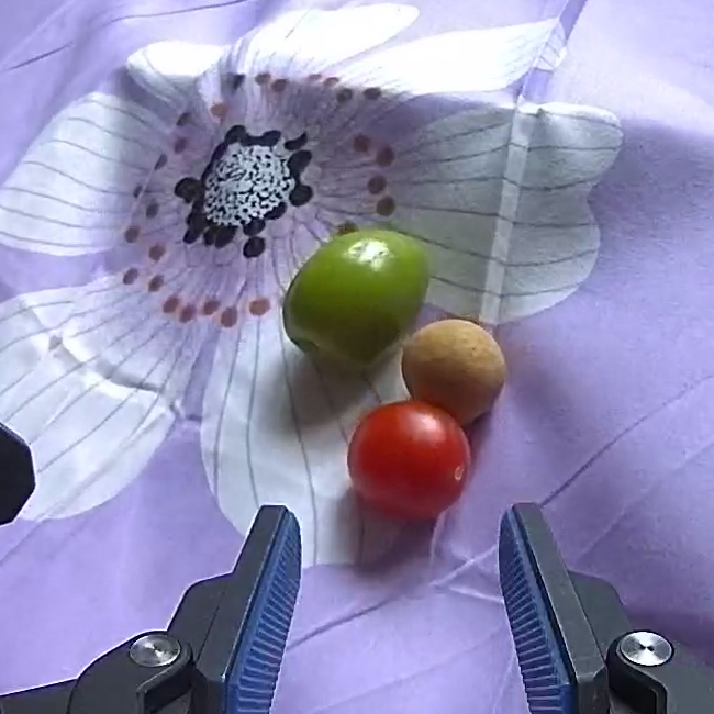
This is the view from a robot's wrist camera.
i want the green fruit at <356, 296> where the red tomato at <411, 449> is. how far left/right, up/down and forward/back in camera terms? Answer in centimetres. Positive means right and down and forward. [1.4, 3.5, -2.2]
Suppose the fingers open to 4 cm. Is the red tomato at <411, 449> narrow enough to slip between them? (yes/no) Yes.
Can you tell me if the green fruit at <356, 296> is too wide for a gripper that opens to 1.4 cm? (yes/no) Yes.
